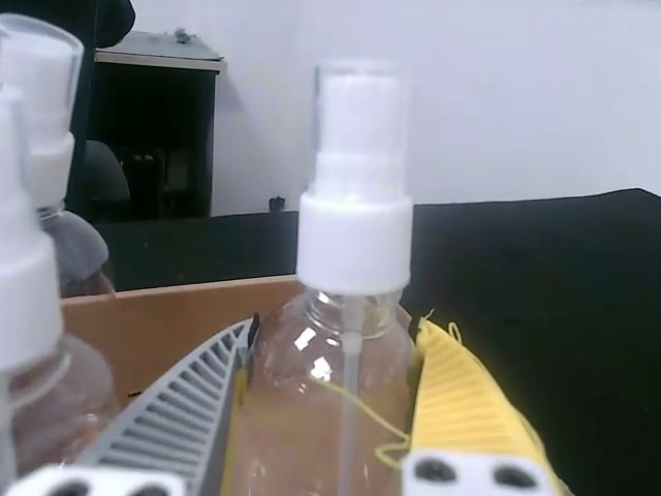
- From where the camera sits, does the surface at (57,231) lie nearer than the surface at (159,62)? Return a boolean.
- true
- What's the length of the vector from the surface at (237,59) to the surface at (57,231)?
- approx. 149.7 centimetres
- Distance from camera to the surface at (237,59) minus distance to the surface at (490,407): what is it?
- approx. 140.6 centimetres
- Give me the depth of the surface at (620,190).
- approx. 62.0 centimetres
- please estimate depth for the surface at (162,99)
- approx. 145.9 centimetres
- what depth is the surface at (62,80) at
- approx. 10.8 centimetres
